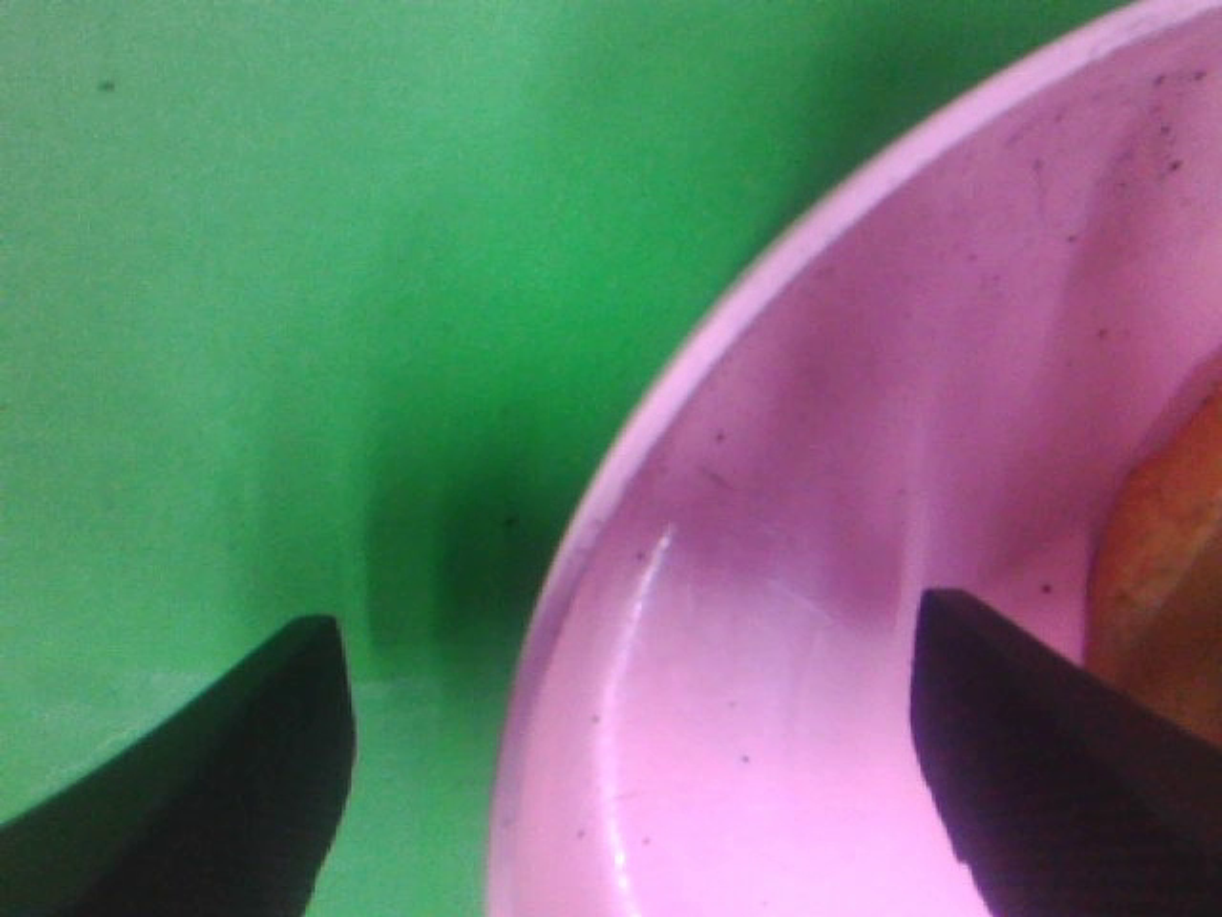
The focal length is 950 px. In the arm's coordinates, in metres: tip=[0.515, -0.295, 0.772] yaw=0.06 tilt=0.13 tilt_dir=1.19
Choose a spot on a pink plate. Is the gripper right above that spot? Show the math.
Pink plate: at (764, 631)
Spot straight below the gripper: (609, 650)
Gap right in the image ≈ 0.021 m
Gap up in the image ≈ 0.003 m
Image right, in the arm's axes = (cos(yaw), sin(yaw)) = (cos(0.06), sin(0.06)) = (0.998, 0.060)
Image up, in the arm's axes = (-sin(yaw), cos(yaw)) = (-0.060, 0.998)
Move = gap right · image right + gap up · image up = 0.021 · (0.998, 0.060) + 0.003 · (-0.060, 0.998) = (0.021, 0.004) m
Target = tip + move = (0.515, -0.295) + (0.021, 0.004) = (0.536, -0.291) m
Distance to move = √(0.021² + 0.004²) = 0.021 m
Lined up (within 0.02 m)? 0.021 ≥ 0.02, so no
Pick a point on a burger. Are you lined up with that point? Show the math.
Burger: at (1169, 574)
Spot straight below the gripper: (609, 650)
Gap right in the image ≈ 0.070 m
Gap up in the image ≈ 0.013 m
Image right, in the arm's axes = (cos(yaw), sin(yaw)) = (cos(0.06), sin(0.06)) = (0.998, 0.060)
Image up, in the arm's axes = (-sin(yaw), cos(yaw)) = (-0.060, 0.998)
Move = gap right · image right + gap up · image up = 0.070 · (0.998, 0.060) + 0.013 · (-0.060, 0.998) = (0.069, 0.017) m
Target = tip + move = (0.515, -0.295) + (0.069, 0.017) = (0.584, -0.278) m
Distance to move = √(0.069² + 0.017²) = 0.071 m
Lined up (within 0.02 m)? 0.071 ≥ 0.02, so no
